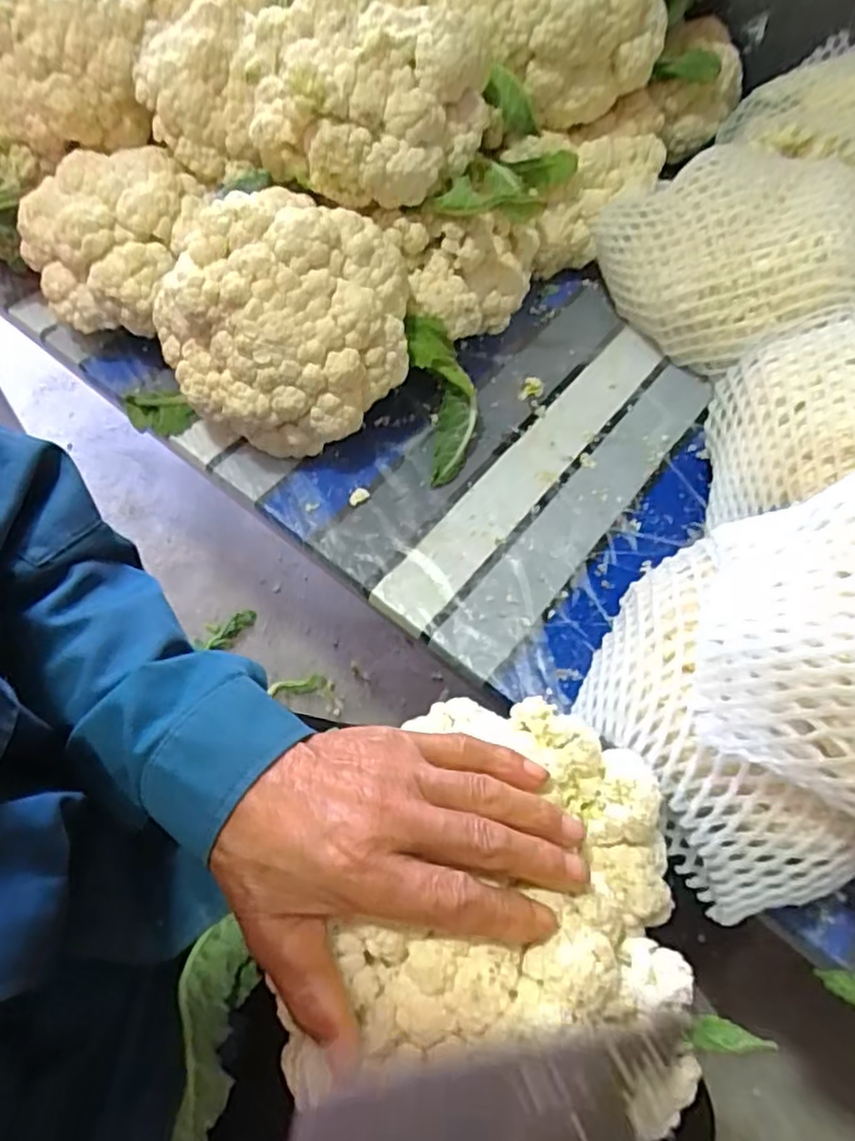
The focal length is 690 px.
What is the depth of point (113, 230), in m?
0.526
